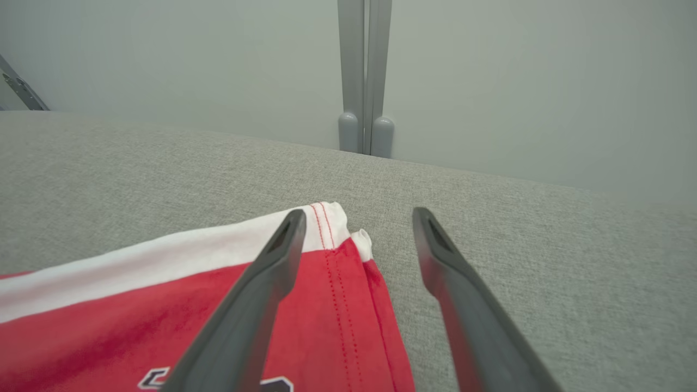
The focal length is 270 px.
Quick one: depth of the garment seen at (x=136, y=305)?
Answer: about 12.2 cm
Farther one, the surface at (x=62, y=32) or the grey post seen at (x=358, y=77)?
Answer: the surface at (x=62, y=32)
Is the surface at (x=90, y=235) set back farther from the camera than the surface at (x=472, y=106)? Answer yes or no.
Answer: no
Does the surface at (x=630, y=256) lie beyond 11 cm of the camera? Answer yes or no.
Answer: yes
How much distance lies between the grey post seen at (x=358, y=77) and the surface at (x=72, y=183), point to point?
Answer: about 39.1 cm
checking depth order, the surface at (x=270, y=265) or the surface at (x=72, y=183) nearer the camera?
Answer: the surface at (x=270, y=265)
